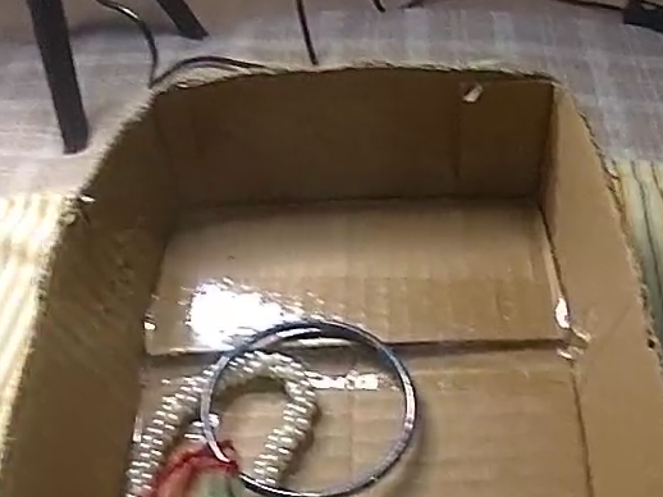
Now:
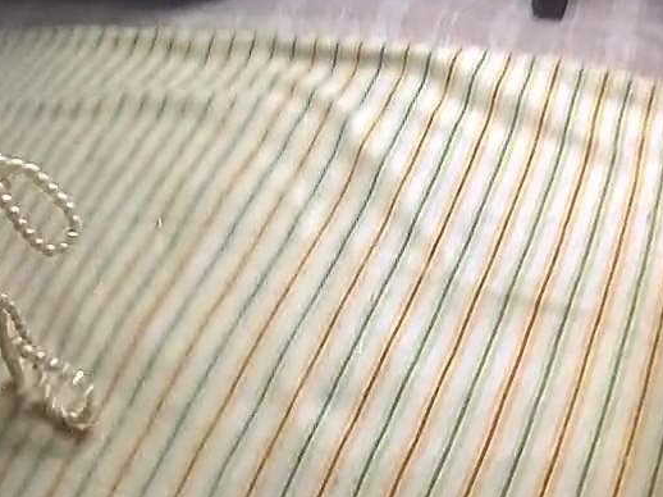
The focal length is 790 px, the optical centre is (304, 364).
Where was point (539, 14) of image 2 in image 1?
[66, 150]
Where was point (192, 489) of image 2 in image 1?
out of view
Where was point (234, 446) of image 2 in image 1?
out of view
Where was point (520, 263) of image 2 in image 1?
out of view
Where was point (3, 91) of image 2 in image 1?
out of view
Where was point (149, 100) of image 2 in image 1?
out of view
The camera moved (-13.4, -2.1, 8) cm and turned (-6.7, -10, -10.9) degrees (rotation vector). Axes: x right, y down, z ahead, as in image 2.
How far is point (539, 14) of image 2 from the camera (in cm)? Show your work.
Match in image 1: (66, 150)
Lens distortion: too large to triangulate
Depth ≈ 30.4 cm
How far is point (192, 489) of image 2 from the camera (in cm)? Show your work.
Match in image 1: out of view, so can't triangulate
Depth ≈ 21.6 cm
